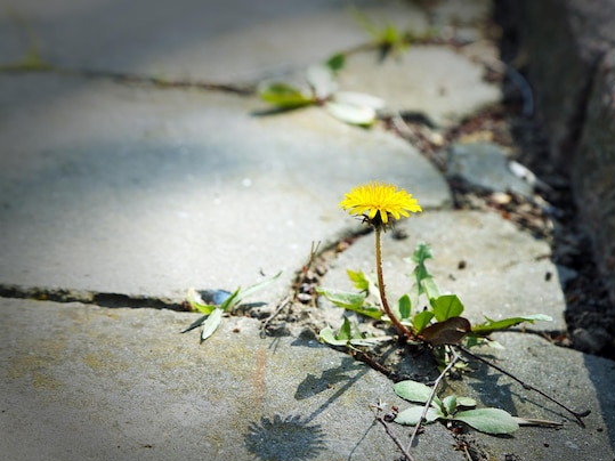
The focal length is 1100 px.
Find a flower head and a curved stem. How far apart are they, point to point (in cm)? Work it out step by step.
Flower head: pixel (380, 203), depth ≈ 47.8 cm
Curved stem: pixel (382, 286), depth ≈ 49.5 cm
Difference in the image plane ≈ 3.7 cm
Depth difference = 49.5 - 47.8 = 1.7 cm
Straight-line distance = √(difference in the image plane² + depth difference²) = √(3.7² + 1.7²) = 4.1 cm
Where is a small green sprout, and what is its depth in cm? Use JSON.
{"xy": [324, 95], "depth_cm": 73.1}
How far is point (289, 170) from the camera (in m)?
0.631
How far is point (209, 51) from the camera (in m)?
0.777
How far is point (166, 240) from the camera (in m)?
0.558
